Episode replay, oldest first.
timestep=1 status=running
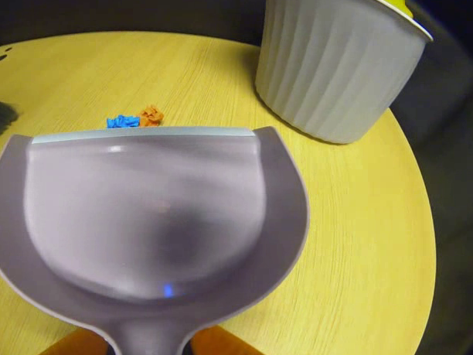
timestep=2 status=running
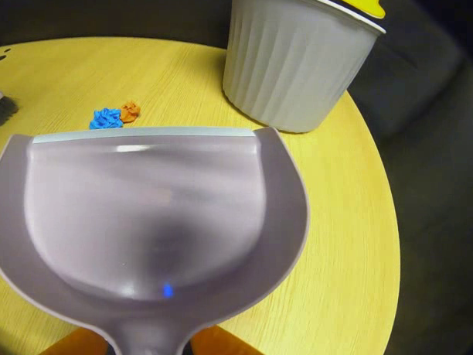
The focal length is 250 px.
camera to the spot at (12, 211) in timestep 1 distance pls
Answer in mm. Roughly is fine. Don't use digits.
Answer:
One hundred thirteen millimetres.
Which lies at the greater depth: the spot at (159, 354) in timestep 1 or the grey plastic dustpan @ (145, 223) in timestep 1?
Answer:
The grey plastic dustpan @ (145, 223) in timestep 1.
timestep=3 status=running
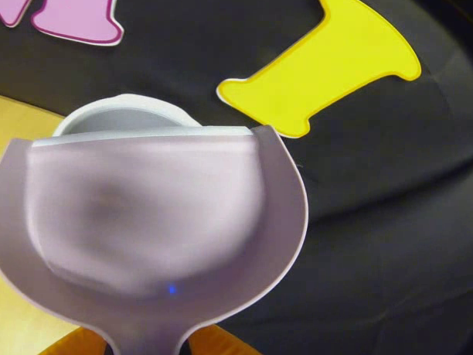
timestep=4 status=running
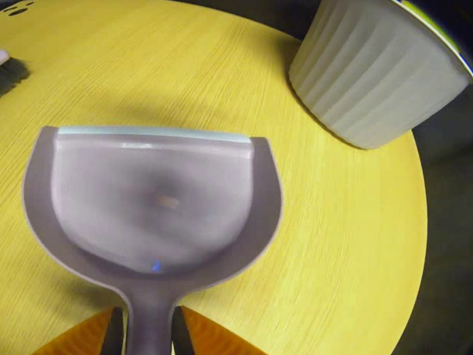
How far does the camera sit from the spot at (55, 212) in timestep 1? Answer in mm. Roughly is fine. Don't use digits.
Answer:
One hundred thirty-seven millimetres.
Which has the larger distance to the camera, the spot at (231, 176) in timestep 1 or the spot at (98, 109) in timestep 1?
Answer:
The spot at (98, 109) in timestep 1.
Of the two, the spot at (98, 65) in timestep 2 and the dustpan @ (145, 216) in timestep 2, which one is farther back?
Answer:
The spot at (98, 65) in timestep 2.
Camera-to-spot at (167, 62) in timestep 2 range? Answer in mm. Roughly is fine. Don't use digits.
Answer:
Four hundred twenty-five millimetres.
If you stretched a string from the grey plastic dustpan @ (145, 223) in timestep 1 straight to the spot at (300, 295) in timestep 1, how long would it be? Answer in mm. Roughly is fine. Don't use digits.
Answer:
One hundred fifty-five millimetres.
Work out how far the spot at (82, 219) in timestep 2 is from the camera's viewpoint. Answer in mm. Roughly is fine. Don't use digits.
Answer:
One hundred forty-three millimetres.
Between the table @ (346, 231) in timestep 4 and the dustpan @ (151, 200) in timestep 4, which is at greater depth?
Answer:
The table.
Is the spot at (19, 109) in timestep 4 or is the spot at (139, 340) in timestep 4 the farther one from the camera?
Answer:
The spot at (19, 109) in timestep 4.
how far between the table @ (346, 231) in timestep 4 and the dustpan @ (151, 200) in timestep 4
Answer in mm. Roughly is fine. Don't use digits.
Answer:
One hundred eighty-six millimetres.
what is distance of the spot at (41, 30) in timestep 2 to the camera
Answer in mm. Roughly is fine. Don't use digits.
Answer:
Three hundred ninety-eight millimetres.
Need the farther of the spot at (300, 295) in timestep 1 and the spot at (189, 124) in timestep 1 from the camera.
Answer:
The spot at (189, 124) in timestep 1.
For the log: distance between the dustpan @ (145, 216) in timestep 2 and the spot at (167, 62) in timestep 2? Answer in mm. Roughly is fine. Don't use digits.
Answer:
Three hundred ninety-six millimetres.
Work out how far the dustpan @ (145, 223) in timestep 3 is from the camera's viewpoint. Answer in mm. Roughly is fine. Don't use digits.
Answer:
One hundred fifty-three millimetres.
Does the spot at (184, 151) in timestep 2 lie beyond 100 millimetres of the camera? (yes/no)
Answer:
Yes.
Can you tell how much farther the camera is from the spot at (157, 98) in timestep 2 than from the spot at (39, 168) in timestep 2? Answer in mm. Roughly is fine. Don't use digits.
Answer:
Two hundred six millimetres.
